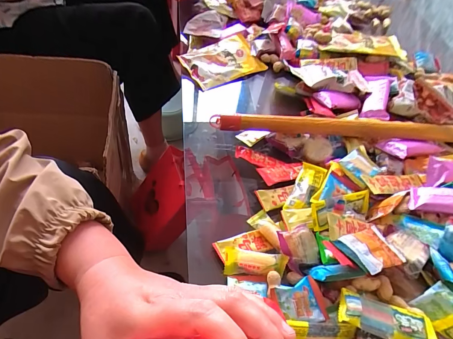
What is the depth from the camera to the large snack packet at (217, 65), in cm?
58.4
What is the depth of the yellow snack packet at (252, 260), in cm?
35.6
